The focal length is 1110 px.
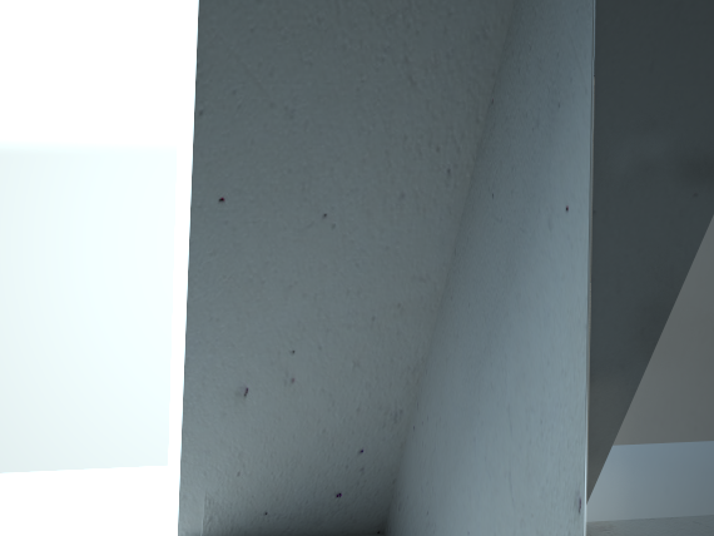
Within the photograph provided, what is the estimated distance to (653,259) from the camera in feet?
3.87

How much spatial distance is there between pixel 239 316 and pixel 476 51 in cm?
61

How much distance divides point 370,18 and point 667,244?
579 mm

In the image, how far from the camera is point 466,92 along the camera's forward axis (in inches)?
64.8

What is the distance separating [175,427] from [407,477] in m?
0.48

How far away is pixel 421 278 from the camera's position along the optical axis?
1893 millimetres

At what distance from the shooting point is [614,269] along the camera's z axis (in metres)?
1.27

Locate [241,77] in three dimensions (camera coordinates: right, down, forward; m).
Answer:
(-0.16, -0.27, 1.56)

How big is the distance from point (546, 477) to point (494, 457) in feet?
0.68

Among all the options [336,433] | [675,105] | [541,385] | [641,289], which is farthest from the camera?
[336,433]

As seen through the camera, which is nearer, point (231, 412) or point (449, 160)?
point (449, 160)

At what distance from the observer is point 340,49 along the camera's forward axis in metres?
1.56

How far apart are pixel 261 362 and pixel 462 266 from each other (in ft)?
1.35

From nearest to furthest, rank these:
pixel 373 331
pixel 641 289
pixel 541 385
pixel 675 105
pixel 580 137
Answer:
pixel 675 105 < pixel 641 289 < pixel 580 137 < pixel 541 385 < pixel 373 331

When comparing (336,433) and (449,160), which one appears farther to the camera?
(336,433)

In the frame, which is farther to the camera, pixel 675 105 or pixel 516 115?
pixel 516 115

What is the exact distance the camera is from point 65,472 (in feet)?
8.48

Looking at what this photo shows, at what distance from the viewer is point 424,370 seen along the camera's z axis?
205 centimetres

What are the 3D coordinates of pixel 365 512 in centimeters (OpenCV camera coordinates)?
(2, 51, 233)

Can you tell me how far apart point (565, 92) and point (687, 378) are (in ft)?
1.41

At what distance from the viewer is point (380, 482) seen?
2269 millimetres

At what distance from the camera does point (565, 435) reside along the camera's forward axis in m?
1.42

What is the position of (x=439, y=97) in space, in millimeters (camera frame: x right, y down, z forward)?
(120, -252, 1643)
